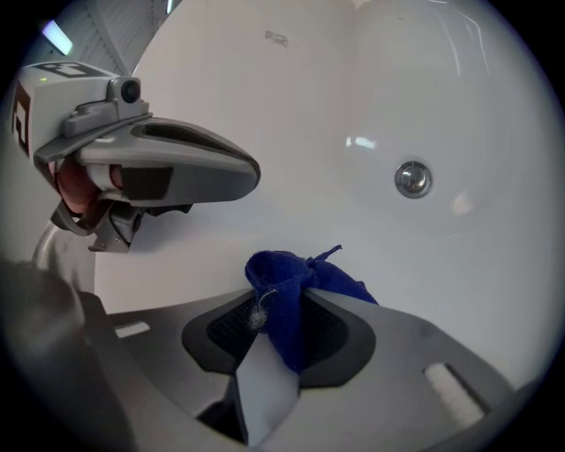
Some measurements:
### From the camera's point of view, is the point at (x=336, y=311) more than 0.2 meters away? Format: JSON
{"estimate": false}

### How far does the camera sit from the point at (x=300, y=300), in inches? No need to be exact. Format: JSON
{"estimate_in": 4}

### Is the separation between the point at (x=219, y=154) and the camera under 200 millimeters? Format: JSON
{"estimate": true}

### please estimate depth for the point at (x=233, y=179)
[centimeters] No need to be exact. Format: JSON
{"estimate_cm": 7}

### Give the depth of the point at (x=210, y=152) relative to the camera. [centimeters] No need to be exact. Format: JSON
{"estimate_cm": 6}

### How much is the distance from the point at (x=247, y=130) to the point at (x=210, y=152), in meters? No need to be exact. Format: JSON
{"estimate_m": 0.20}

